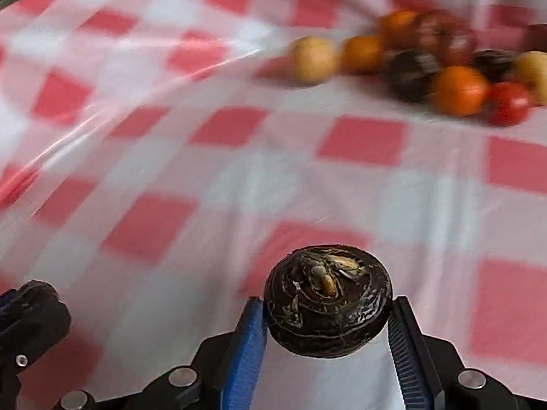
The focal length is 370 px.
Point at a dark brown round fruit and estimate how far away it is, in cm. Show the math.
Pixel: (326, 296)
Edge pixels: (264, 301), (391, 301)
Span in the image = 391 − 264 = 127 px
Physical span ≈ 4.0 cm
Distance from the camera = focal length × physical span ÷ span in the image = 370 × 4.0 ÷ 127 = 11.7 cm
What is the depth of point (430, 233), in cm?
19.3
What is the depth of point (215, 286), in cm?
18.5
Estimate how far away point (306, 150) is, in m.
0.255
